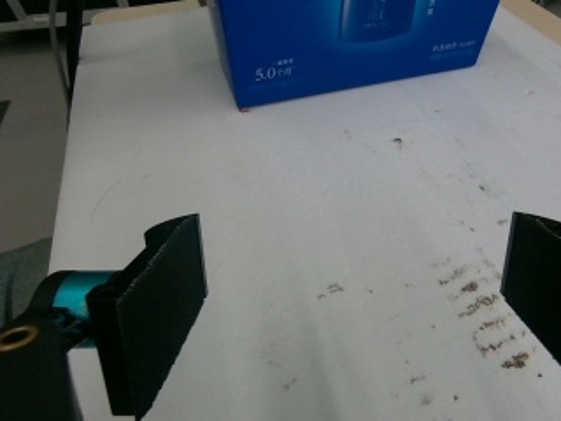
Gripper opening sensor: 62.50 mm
How far does the blue box at <355, 34> lie from the point of view of this shot, in cm? Number only.
=> 31.6
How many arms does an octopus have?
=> Eight arms
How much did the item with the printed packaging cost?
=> Can't tell from the photo
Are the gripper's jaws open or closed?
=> The jaws are open, with a wide gap between them.
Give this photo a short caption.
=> Open gripper above a marked white table
Work out how much farther the spot at pixel <405, 171> lies from the camera than the spot at pixel <472, 269> does. [cm] Number only.
=> 5.8
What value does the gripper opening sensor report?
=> The gripper opening sensor reports 62.50 mm.
